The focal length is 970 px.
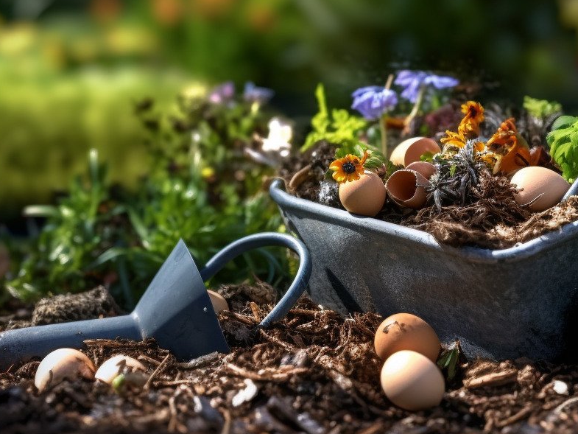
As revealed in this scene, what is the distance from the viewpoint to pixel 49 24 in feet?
28.6

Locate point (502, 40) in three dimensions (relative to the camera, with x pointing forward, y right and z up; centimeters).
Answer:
(635, 143, 118)

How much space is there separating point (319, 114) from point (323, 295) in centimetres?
59

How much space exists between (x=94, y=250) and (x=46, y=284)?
0.68 feet

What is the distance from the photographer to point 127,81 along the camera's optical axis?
5972mm

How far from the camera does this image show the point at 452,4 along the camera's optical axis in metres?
6.31

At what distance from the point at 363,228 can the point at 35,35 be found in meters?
5.58

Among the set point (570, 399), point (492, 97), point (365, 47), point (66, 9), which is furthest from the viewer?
point (66, 9)

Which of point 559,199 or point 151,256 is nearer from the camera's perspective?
point 559,199

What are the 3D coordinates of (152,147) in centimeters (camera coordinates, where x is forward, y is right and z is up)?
(475, -66, 34)

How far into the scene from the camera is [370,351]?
8.26ft

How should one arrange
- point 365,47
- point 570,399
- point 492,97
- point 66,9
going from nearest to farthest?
1. point 570,399
2. point 492,97
3. point 365,47
4. point 66,9

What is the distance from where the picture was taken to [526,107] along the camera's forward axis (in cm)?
308

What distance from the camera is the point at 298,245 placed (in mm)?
2672

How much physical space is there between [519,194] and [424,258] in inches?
13.2

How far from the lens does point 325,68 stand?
20.4ft

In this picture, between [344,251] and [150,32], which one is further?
[150,32]

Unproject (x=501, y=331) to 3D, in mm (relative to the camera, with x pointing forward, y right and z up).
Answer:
(2443, 542, -292)

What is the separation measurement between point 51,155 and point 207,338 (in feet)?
10.5

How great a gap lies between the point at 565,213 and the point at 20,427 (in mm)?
1366

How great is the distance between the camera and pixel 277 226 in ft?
11.5

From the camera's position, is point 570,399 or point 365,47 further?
point 365,47

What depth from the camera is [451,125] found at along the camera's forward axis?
313cm
